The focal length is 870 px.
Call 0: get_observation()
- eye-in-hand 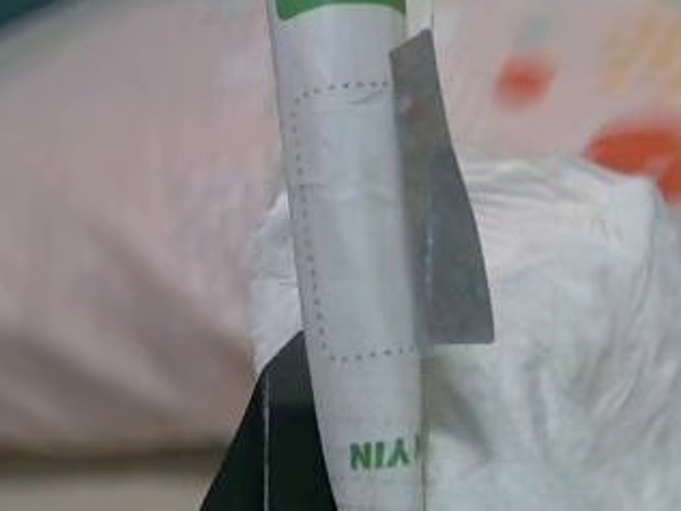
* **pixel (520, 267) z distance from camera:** 0.118m.
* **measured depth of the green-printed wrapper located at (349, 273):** 0.071m.
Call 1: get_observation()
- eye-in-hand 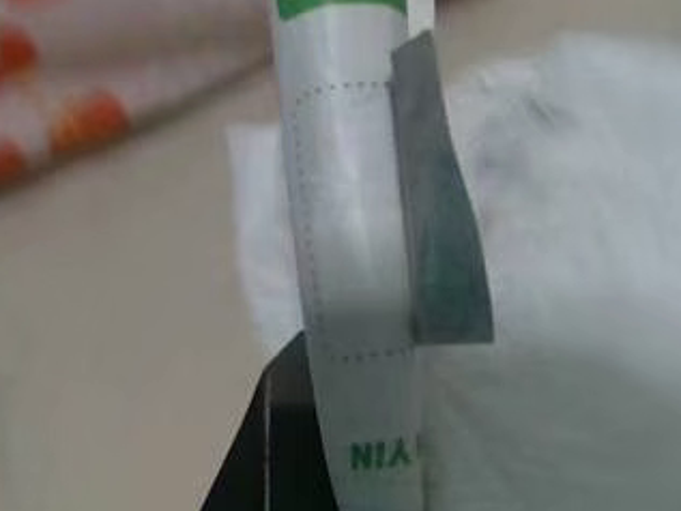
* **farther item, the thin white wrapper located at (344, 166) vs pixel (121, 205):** Pixel (121, 205).
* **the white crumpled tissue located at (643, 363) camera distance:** 0.070m.
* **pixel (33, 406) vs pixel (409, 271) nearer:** Pixel (409, 271).
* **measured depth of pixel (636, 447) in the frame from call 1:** 0.070m.
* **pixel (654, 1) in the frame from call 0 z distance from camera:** 0.298m.
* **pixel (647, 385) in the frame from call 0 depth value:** 0.120m.
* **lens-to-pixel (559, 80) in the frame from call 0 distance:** 0.285m.
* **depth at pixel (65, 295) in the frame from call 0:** 0.295m.
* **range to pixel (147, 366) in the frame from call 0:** 0.294m.
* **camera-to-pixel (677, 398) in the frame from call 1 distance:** 0.070m.
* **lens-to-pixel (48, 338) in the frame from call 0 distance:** 0.299m.
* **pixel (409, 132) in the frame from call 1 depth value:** 0.066m.
